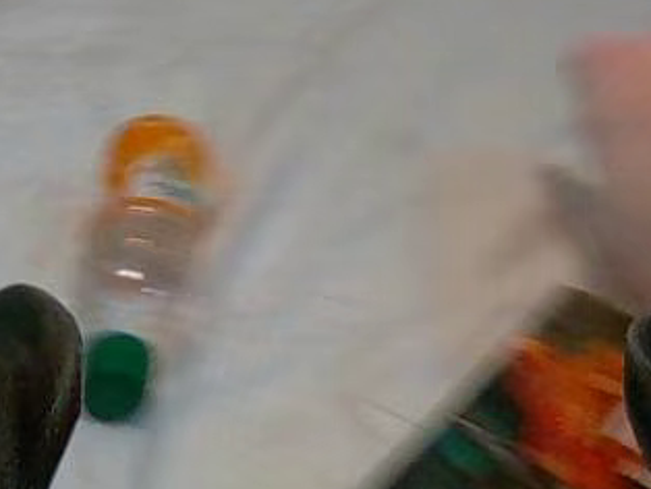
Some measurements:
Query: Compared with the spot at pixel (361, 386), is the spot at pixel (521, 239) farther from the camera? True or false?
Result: true
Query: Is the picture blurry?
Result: Yes, quite blurry.
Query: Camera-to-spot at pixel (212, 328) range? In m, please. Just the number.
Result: 0.374
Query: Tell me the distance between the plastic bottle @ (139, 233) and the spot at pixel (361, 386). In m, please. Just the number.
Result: 0.127
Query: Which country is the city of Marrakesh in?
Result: Morocco
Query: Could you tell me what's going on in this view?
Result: A bottle with some orange on it and a green cap lies on a pale surface, with dark gripper fingers at the left and right edges. A dark item with a bright orange-red pattern sits at the lower right, and a blurry pinkish shape is at the upper right.
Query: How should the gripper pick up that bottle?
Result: Close the fingers gently around its sides so the plastic doesn't get crushed.
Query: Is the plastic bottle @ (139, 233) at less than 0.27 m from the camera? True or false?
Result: false
